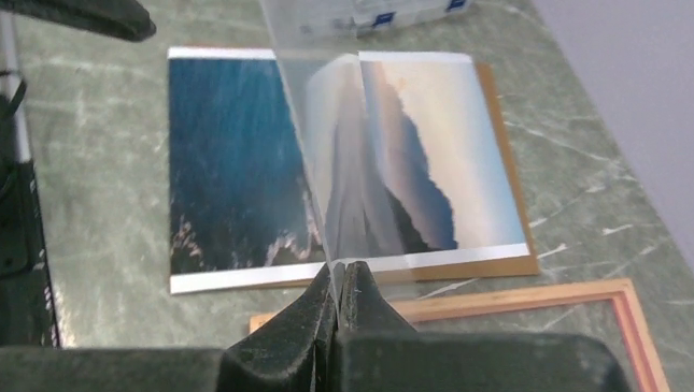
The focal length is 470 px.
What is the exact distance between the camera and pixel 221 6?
2.026 ft

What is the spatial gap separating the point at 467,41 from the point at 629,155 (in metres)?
0.277

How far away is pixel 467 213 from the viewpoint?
0.549 metres

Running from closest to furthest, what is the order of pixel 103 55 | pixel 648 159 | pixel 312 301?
pixel 312 301 < pixel 103 55 < pixel 648 159

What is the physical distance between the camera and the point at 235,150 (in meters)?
0.528

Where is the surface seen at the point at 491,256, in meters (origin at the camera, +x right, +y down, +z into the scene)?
(0.167, 0.070, 0.532)

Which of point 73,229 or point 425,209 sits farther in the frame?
point 425,209

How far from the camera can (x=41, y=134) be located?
0.505 meters

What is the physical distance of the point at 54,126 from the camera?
0.511 m

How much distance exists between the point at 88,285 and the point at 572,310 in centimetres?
51.5

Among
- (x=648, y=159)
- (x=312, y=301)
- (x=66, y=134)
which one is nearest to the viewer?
(x=312, y=301)

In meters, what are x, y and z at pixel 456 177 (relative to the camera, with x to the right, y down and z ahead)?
(0.135, -0.022, 0.567)

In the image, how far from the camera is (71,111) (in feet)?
1.710

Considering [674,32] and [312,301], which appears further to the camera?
[674,32]

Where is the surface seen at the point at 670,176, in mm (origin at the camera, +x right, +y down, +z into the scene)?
(417, -25, 581)

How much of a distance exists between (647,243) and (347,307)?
2.024 feet

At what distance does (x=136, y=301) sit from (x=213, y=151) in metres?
0.176

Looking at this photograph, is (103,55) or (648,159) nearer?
(103,55)

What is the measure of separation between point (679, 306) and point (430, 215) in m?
0.332

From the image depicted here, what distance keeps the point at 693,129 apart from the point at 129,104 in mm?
661

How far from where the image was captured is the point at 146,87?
549 mm

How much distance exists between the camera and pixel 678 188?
574mm

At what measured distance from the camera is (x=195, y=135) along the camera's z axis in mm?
528
